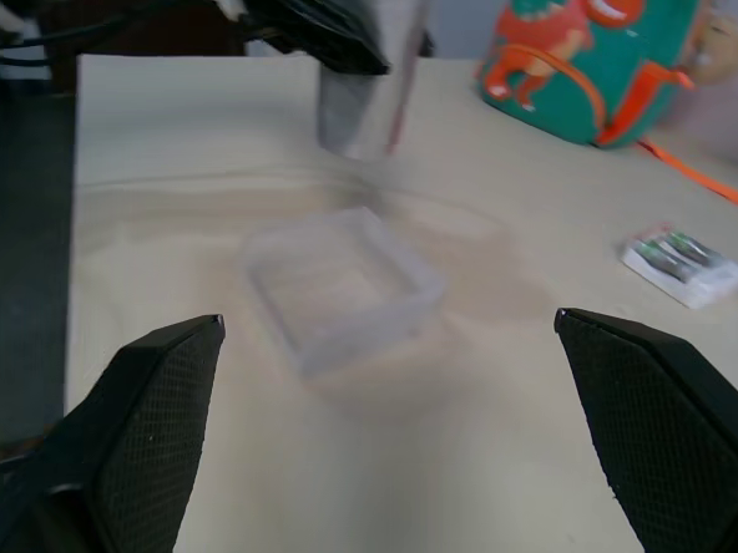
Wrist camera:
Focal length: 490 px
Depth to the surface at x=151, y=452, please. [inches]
2.6
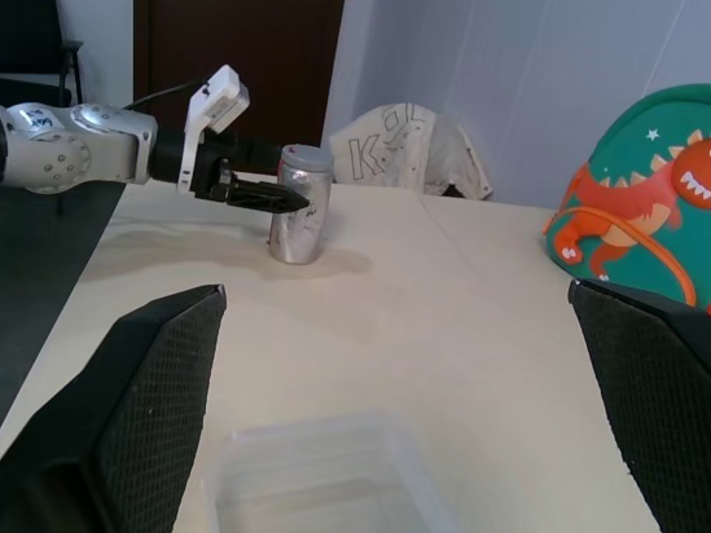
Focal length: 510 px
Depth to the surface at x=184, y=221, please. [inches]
21.2
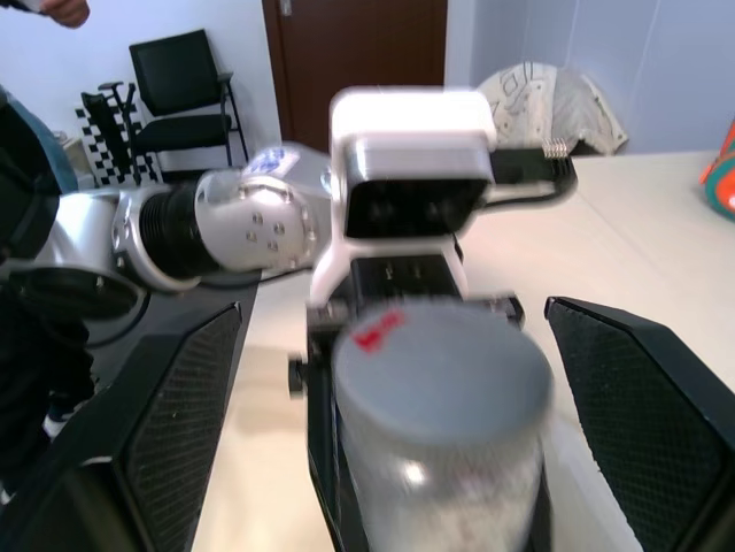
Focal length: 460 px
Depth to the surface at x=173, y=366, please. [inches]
2.7
